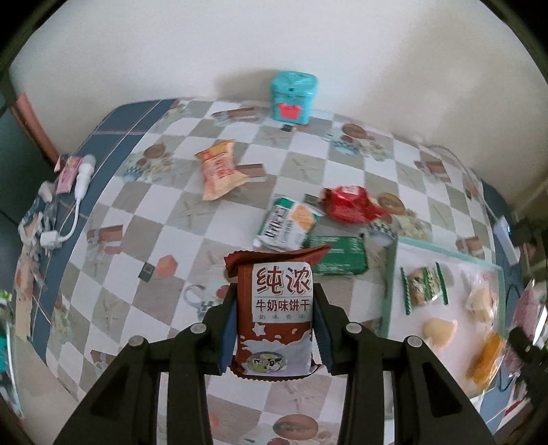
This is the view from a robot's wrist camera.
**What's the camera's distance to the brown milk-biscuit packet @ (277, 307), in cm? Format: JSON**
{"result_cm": 9.9}

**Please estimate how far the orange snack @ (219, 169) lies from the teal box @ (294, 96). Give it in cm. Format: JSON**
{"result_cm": 19.0}

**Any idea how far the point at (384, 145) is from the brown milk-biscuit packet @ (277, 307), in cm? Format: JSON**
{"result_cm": 39.9}

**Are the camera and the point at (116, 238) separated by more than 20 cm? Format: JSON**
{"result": true}

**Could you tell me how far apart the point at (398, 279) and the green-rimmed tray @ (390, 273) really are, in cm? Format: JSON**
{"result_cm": 2.5}

